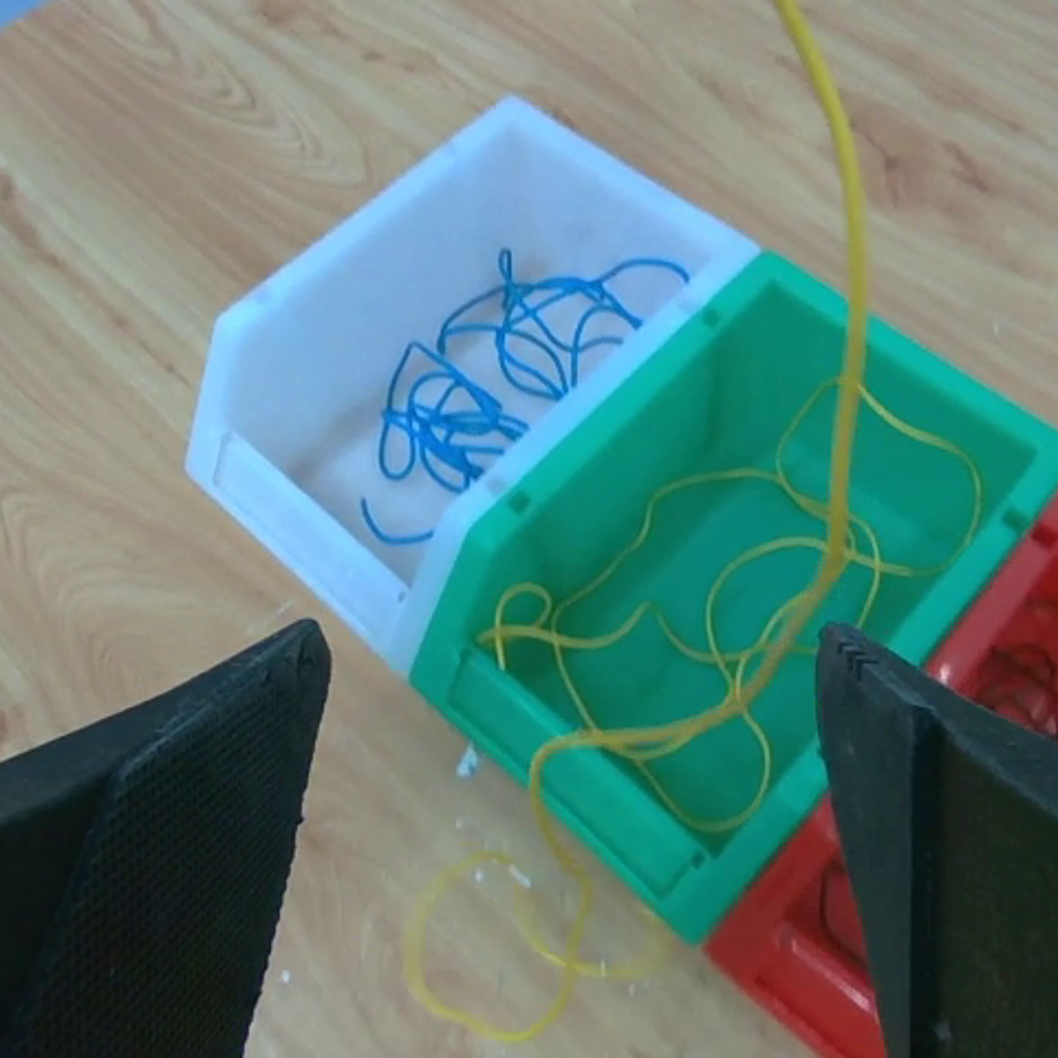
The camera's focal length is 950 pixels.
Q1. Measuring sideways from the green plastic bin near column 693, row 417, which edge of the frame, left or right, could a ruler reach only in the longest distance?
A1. left

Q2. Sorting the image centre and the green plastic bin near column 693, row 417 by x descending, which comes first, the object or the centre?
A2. the object

